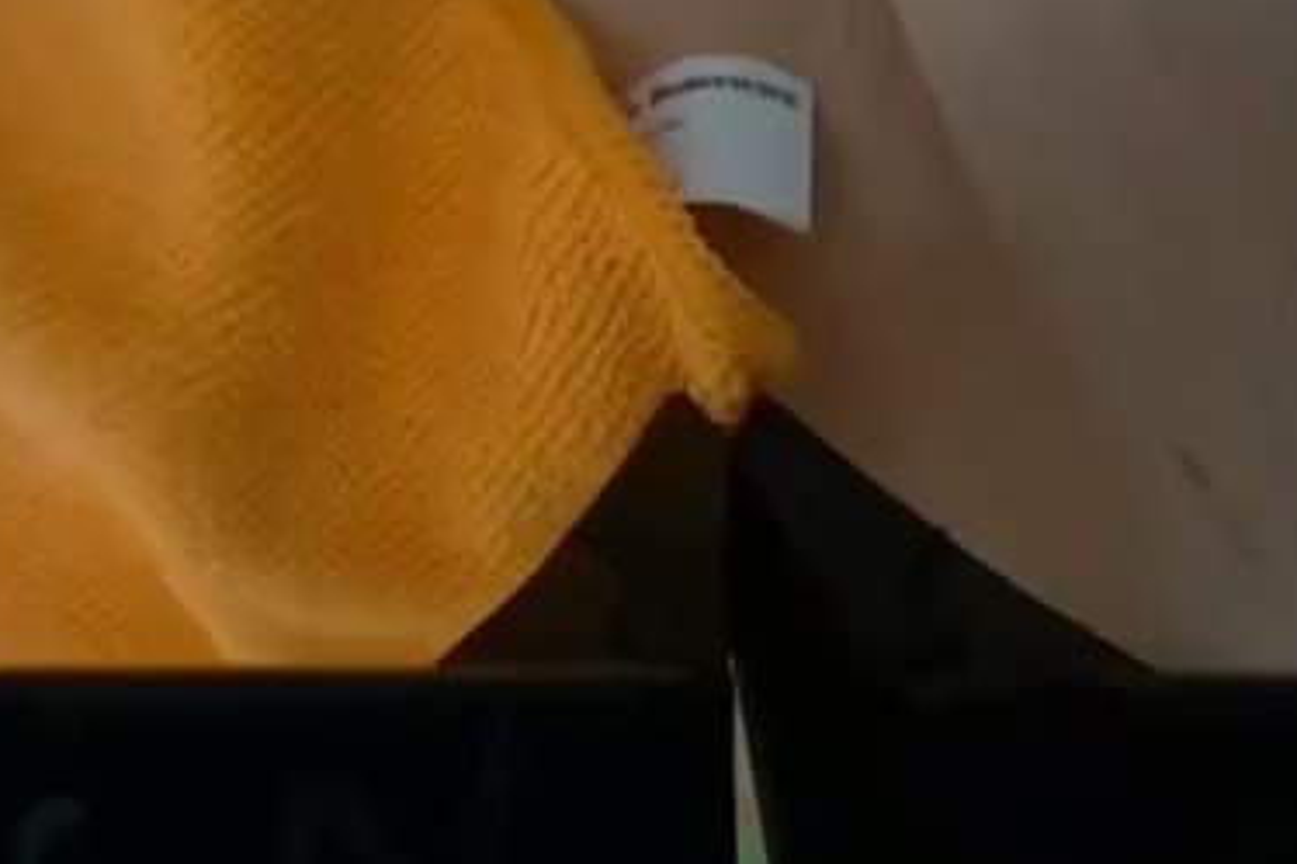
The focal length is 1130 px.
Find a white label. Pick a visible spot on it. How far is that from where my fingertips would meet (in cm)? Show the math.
Where the fingertips would meet: pixel (741, 462), depth ≈ 11.0 cm
White label: pixel (729, 137), depth ≈ 11.1 cm
Forward = object depth − fingertip depth = 11.1 − 11.0 = 0.1 cm
Right of the fingertips ≈ -0.1 cm
Down from the fingertips ≈ -3.2 cm
Total distance = √(forward² + right² + down²) = √(0.1² + (-0.1)² + (-3.2)²) = 3.2 cm
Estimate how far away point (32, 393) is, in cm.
12.0
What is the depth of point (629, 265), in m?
0.11
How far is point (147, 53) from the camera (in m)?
0.12
